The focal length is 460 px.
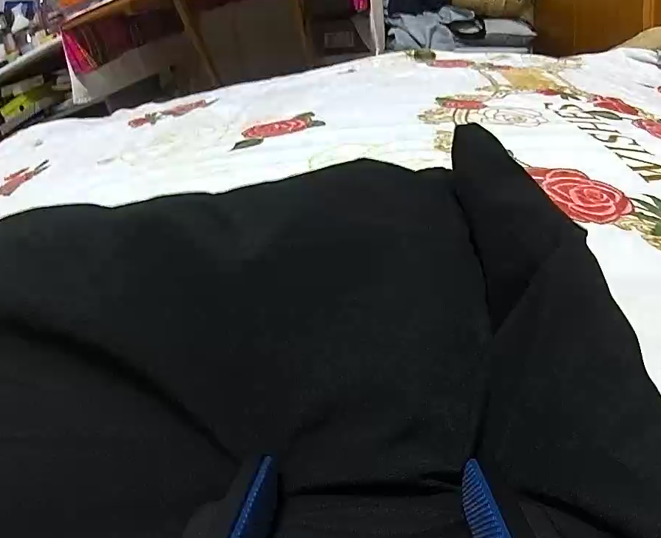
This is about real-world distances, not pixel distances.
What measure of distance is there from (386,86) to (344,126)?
0.218 metres

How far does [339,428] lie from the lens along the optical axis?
0.117 metres

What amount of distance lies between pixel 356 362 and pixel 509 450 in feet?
0.161

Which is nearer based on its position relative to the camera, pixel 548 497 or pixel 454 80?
pixel 548 497

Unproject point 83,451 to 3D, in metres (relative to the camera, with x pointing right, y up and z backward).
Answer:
(-0.074, -0.049, -0.112)

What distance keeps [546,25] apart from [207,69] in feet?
3.803

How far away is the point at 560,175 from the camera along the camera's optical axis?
0.343 m

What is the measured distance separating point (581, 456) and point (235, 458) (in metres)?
0.094

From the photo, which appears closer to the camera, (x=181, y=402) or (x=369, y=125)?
(x=181, y=402)

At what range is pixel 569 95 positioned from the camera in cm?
57.8

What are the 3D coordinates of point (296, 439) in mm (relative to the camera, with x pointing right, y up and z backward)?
(-10, -46, -118)

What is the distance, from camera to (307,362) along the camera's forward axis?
12.7 cm

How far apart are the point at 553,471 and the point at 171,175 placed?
0.456 m

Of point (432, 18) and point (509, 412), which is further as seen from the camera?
point (432, 18)

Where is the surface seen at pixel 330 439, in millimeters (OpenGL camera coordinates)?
(0, -46, -116)

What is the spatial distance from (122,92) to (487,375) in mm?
1532

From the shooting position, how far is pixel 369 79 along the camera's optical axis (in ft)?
2.413

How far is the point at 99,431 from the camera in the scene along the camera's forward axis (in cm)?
11.6

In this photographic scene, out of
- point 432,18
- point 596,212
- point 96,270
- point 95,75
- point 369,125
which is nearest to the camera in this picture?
point 96,270

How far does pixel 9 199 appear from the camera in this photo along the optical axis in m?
0.578

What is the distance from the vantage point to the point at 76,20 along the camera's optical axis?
914mm

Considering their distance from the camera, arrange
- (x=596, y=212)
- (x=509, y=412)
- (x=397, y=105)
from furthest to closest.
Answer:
(x=397, y=105) > (x=596, y=212) > (x=509, y=412)

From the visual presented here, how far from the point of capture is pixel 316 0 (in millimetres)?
1306
